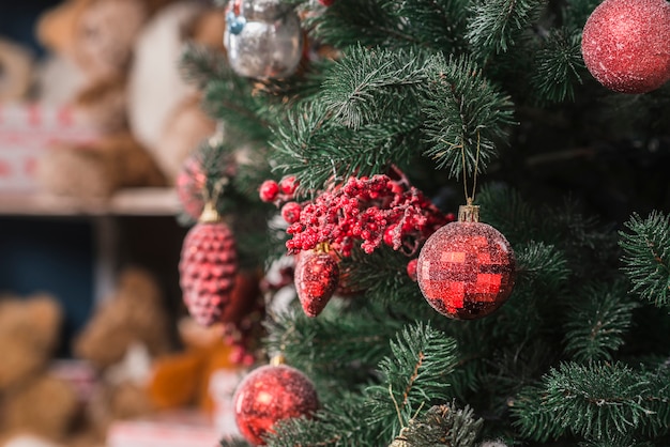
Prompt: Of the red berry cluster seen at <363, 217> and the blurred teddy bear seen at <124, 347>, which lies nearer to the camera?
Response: red berry cluster

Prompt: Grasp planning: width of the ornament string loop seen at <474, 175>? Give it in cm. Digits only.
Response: 0.9

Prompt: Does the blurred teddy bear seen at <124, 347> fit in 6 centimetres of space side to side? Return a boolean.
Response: False

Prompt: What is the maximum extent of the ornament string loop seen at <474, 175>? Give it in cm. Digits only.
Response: 6.0

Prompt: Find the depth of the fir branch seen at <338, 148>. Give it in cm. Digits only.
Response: 88.8

